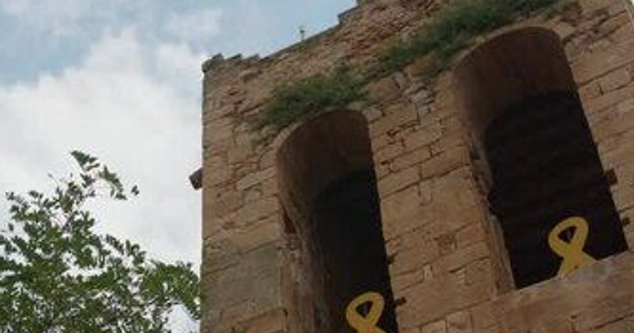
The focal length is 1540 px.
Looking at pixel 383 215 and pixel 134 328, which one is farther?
pixel 383 215

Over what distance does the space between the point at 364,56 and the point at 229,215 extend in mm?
2084

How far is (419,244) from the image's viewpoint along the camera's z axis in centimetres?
1099

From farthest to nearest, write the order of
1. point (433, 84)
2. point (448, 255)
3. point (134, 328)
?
1. point (433, 84)
2. point (448, 255)
3. point (134, 328)

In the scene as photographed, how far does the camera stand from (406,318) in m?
10.3

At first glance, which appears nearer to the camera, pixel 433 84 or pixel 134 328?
pixel 134 328

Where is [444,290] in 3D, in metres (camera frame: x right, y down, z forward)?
(0.86, 0.83, 10.43)

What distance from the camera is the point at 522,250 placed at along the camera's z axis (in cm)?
1168

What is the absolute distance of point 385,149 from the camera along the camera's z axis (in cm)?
1225

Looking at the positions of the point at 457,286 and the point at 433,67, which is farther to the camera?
the point at 433,67

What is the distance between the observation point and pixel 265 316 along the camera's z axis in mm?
11077

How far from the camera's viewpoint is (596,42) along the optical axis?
12.1m

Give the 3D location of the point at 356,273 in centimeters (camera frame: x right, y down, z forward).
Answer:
(33, 88, 1274)

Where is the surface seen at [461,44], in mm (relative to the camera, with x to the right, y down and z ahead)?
(1198, -1010, 12924)

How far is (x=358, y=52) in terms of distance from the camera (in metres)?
13.6

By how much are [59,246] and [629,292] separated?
137 inches

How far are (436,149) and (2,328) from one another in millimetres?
4451

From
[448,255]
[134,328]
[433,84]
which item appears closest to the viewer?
[134,328]

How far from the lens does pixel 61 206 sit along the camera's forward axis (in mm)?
9276

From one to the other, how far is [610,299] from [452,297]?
1175 mm

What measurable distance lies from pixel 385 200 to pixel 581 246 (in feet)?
5.73

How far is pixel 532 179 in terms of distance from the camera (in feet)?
40.0

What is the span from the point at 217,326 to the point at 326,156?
8.43ft
